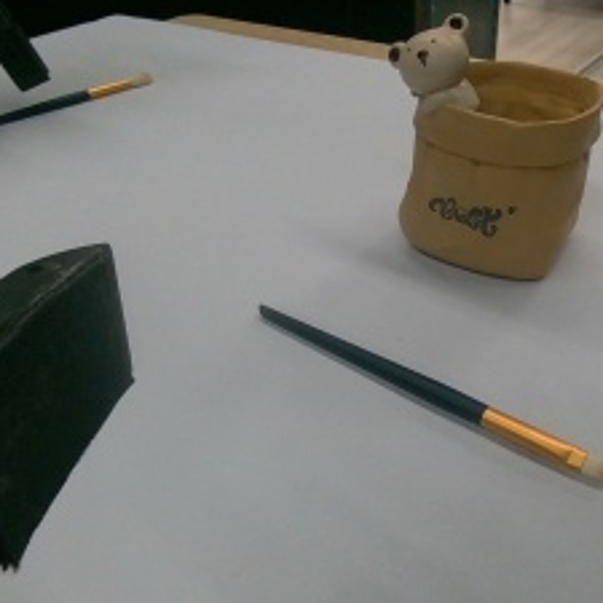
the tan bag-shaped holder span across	73 mm
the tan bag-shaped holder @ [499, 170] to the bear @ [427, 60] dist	51 mm
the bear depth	223 mm
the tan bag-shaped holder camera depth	233 mm
